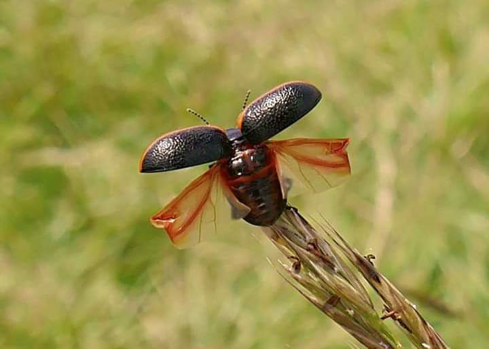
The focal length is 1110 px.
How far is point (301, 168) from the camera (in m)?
0.084
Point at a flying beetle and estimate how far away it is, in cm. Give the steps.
Location: (245, 164)
Edges: (151, 217), (347, 140)
Span in the image = sqrt((347 - 151)^2 + (217 - 140)^2) = 211 px
Actual span ≈ 1.5 cm
Distance = focal length * actual span / span in the image = 1110 * 1.5 / 211 = 7.9 cm
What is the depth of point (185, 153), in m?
0.080
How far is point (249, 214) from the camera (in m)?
0.080
